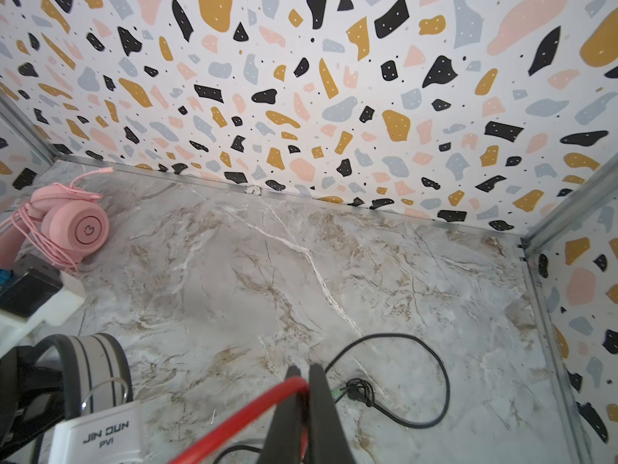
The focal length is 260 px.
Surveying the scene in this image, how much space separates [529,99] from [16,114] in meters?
1.03

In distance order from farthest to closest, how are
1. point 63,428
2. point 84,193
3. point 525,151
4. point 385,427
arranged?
point 84,193 → point 525,151 → point 385,427 → point 63,428

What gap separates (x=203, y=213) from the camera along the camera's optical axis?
0.57 meters

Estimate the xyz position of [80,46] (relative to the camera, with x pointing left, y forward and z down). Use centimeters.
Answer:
(40.7, 45.3, -30.9)

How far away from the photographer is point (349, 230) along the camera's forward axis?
0.55 metres

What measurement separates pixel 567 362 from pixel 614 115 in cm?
37.0

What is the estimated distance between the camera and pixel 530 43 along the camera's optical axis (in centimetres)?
32.7

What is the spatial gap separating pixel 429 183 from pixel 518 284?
23.3 centimetres

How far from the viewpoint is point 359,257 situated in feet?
1.70

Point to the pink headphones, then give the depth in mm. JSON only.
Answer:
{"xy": [78, 227], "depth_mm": 465}

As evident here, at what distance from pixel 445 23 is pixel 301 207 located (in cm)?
37.3

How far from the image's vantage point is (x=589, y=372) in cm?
41.6

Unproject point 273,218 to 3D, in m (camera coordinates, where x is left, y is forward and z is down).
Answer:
(0.078, 0.568, -0.028)

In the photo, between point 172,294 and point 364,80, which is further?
point 172,294

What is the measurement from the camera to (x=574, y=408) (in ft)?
1.37

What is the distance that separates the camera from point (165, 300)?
0.47 metres

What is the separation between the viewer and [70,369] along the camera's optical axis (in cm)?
16.3

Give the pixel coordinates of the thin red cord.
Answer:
[249,410]

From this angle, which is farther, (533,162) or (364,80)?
(533,162)
